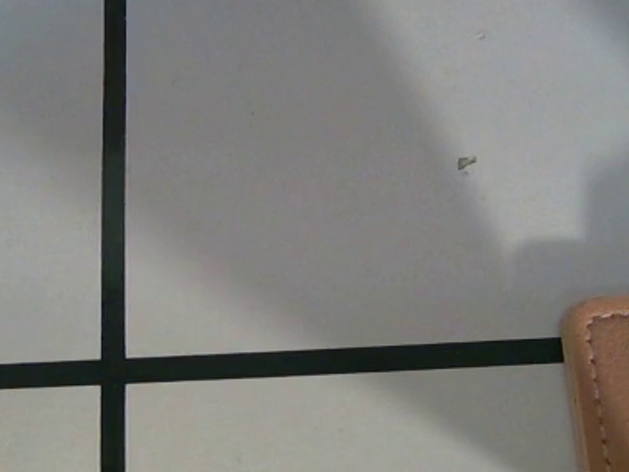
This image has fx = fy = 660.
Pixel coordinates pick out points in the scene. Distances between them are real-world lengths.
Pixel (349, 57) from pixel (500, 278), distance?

0.045 metres

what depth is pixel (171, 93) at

Estimated at 0.113 metres.

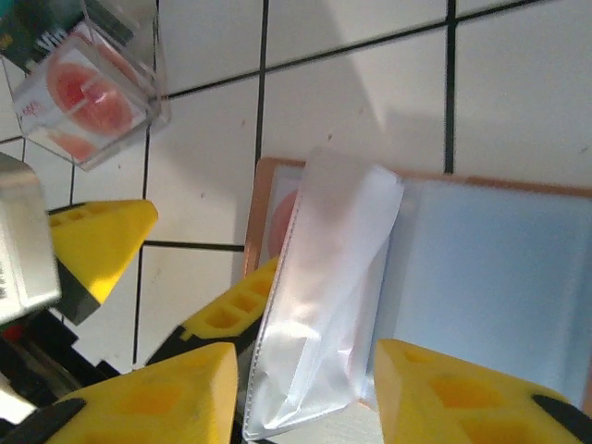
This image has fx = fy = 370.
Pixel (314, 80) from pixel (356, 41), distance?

0.027 metres

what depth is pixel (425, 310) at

Estimated at 0.144 metres.

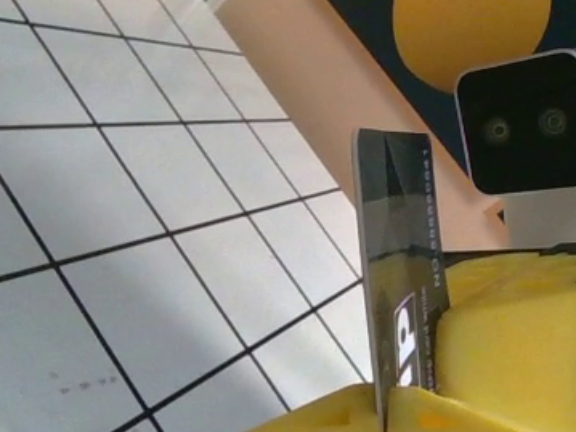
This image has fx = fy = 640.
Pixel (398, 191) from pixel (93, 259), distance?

0.333 metres

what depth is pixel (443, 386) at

Estimated at 0.117 metres.

